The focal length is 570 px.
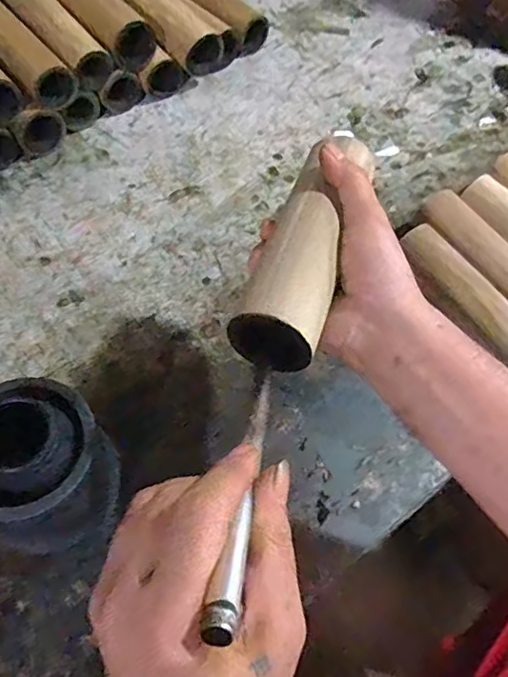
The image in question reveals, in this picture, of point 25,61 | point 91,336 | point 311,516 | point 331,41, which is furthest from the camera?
point 331,41

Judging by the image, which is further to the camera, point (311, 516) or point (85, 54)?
point (85, 54)

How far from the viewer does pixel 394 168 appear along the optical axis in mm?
687

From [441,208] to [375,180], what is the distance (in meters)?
0.105

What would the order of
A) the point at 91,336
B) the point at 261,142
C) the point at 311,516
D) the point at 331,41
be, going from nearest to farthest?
the point at 311,516
the point at 91,336
the point at 261,142
the point at 331,41

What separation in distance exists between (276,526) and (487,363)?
0.560ft

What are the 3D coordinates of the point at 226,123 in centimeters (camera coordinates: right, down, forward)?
(-3.5, -26.9, 70.7)

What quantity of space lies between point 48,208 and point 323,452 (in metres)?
0.400

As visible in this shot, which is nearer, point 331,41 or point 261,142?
point 261,142

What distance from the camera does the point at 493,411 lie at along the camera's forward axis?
328 mm

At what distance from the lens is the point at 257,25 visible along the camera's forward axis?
2.478ft

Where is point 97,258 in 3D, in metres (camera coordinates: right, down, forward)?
(-0.164, -0.084, 0.592)

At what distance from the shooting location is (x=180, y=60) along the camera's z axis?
69.3 centimetres

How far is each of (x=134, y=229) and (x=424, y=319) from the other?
1.238 feet

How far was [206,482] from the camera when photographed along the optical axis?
23.0cm

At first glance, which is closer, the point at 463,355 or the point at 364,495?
the point at 463,355

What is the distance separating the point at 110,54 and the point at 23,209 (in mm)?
203

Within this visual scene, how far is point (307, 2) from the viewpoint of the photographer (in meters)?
0.838

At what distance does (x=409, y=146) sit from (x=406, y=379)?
0.467m

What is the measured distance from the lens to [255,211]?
63.9 cm

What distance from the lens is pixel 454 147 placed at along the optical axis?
0.714 metres

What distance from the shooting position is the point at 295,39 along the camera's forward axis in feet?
2.618

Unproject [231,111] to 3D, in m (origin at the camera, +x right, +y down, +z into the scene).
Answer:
(-0.029, -0.288, 0.718)
